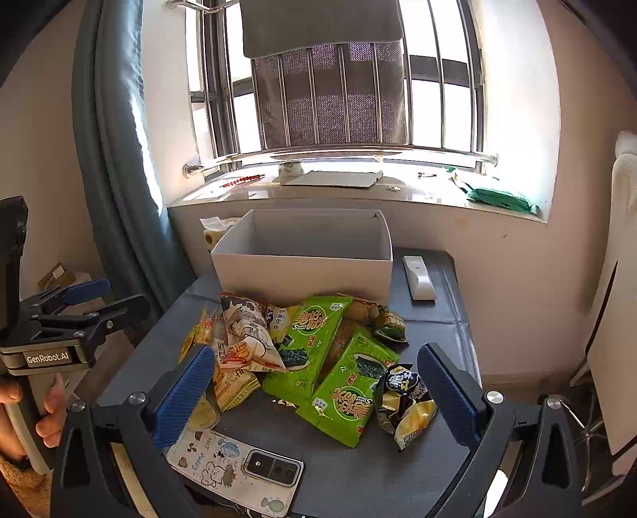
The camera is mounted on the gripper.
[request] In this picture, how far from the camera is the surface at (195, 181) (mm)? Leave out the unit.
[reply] 908
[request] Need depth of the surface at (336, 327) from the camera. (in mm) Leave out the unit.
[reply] 284
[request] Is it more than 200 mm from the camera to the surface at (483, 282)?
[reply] yes
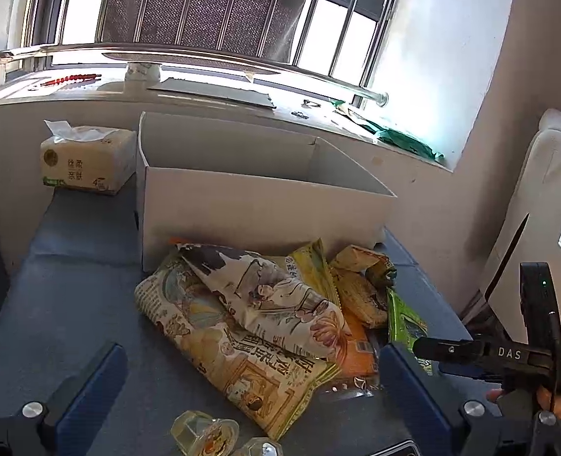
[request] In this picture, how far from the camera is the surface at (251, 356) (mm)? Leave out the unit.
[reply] 199
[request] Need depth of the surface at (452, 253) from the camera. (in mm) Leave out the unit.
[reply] 963
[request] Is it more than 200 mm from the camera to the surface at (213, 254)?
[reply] yes
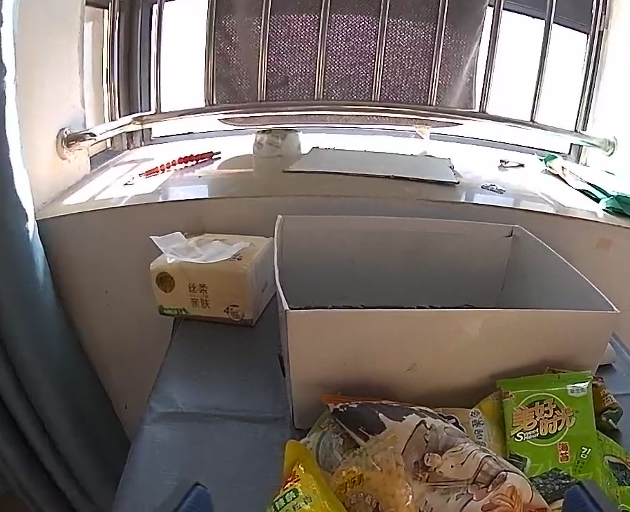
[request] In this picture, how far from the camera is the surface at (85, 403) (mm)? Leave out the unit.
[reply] 624
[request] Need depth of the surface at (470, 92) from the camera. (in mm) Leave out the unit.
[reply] 922
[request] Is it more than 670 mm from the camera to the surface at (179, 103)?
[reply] yes
